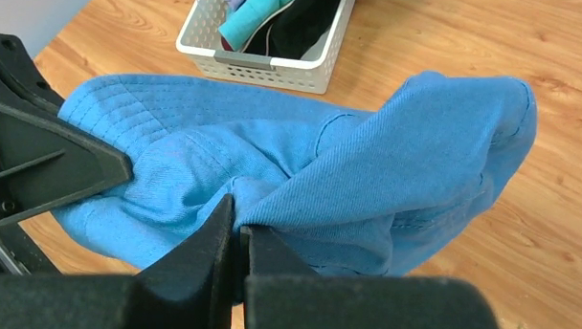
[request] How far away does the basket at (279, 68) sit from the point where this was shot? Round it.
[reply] 51 cm
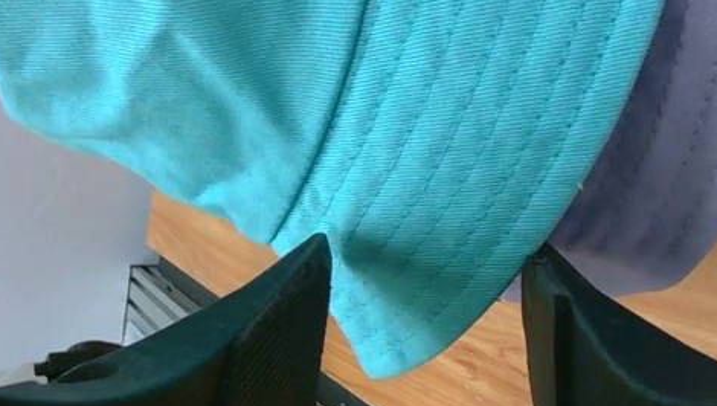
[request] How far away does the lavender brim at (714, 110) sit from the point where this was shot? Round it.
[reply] 12 cm
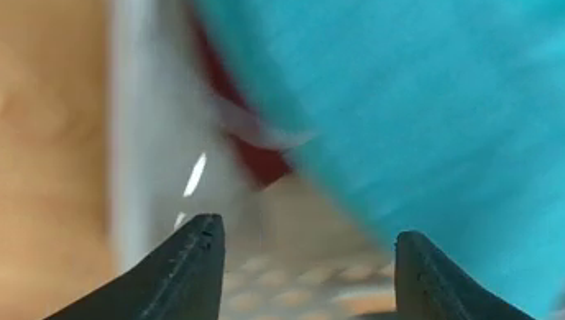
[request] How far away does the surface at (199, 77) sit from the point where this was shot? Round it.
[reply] 24 cm
